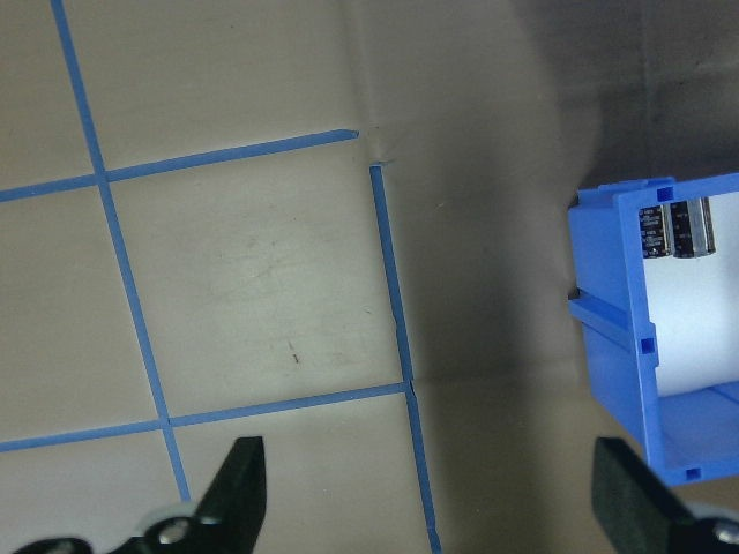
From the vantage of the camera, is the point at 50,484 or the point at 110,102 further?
the point at 50,484

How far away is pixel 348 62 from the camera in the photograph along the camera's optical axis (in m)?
0.451

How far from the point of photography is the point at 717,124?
1.493 feet

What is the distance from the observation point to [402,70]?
452mm

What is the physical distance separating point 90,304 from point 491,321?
373 mm

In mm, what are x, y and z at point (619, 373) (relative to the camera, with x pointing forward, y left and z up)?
(407, -187, -73)

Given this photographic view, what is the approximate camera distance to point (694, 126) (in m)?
0.456

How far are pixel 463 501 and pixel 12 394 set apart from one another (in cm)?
45.5

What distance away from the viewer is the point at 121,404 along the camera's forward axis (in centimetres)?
51.8

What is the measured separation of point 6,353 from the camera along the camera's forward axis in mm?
510

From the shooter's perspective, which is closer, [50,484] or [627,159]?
[627,159]

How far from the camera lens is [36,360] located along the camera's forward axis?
1.676 ft

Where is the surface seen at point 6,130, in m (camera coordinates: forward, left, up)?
(0.468, 0.324, 0.129)

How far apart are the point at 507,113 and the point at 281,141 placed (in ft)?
0.644

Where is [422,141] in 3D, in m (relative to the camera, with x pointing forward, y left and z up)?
(0.463, -0.041, 0.118)

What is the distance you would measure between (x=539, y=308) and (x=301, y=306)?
219 millimetres

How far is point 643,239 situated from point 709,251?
0.158 ft

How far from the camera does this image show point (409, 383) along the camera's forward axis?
508mm

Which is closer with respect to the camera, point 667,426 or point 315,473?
point 667,426

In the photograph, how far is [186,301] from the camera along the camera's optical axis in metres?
0.496

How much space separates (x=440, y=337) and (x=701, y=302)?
22.9cm
